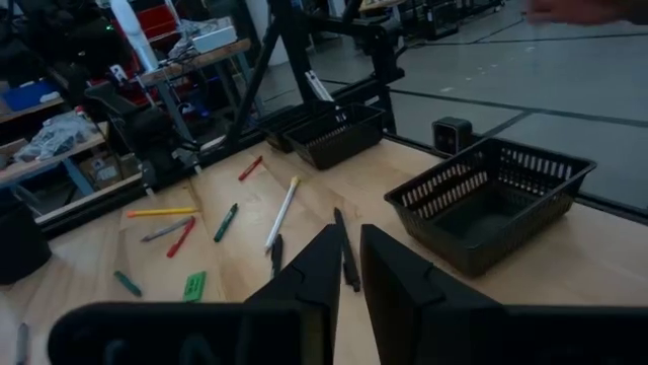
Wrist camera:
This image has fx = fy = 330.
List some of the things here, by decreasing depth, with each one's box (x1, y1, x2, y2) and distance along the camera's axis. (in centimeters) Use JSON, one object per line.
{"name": "clear plastic bag", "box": [13, 112, 98, 162], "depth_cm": 188.4}
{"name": "black plastic basket", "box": [258, 100, 334, 153], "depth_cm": 76.0}
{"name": "black plastic basket", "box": [286, 104, 385, 170], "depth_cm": 52.5}
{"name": "black pen", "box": [271, 234, 284, 279], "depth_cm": 40.2}
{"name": "green eraser", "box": [183, 271, 207, 302], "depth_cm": 37.4}
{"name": "black plastic basket", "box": [385, 138, 595, 277], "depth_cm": 36.3}
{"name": "black pen", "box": [334, 208, 360, 292], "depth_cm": 32.3}

